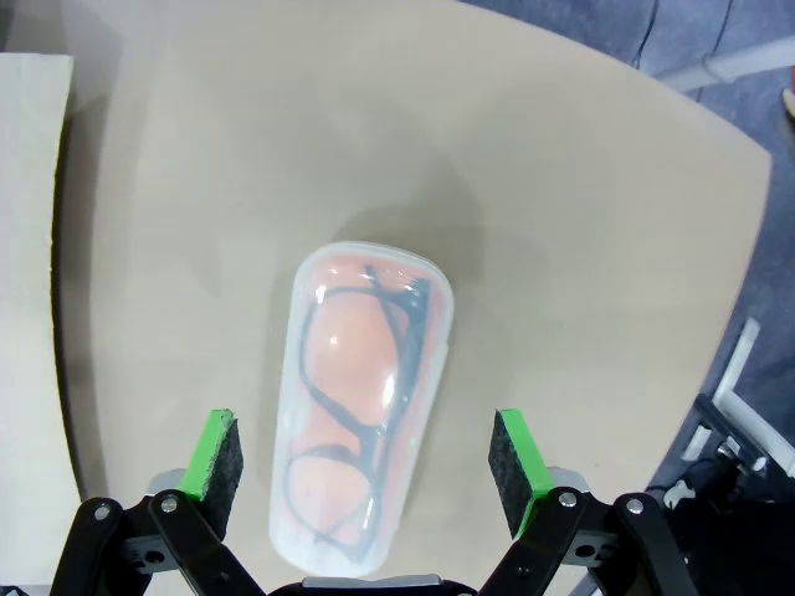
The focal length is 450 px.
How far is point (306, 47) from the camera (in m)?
0.160
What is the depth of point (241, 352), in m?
0.200
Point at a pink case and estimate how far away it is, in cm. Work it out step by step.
Location: (367, 374)
Endpoints: (279, 398), (425, 423)
Span in pixels = √((425 - 279)² + (423 - 398)²) = 148 px
True span ≈ 7.0 cm
Distance = focal length · true span / span in pixels = 450 · 7.0 / 148 = 21.3 cm
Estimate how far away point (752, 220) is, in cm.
16.9
